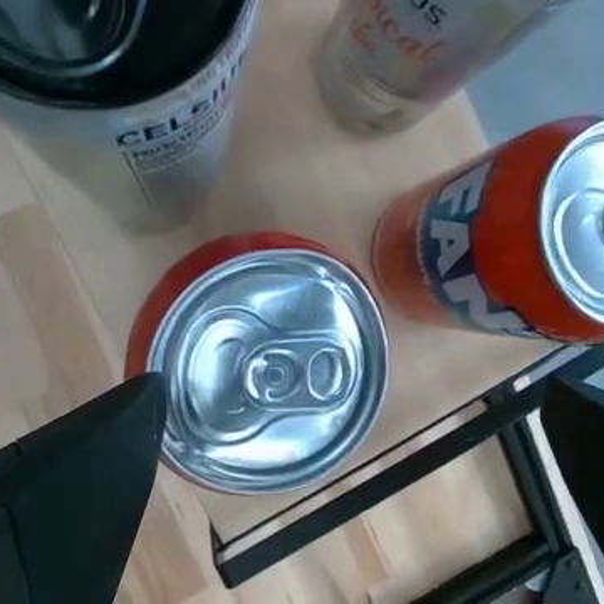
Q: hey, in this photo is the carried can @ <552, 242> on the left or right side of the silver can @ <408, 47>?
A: right
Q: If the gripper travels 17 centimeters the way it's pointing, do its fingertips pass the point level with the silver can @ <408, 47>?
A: yes
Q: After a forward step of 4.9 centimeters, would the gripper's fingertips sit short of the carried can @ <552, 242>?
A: no
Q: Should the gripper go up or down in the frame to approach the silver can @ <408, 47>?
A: up
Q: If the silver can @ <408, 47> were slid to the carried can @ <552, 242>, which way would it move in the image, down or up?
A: down
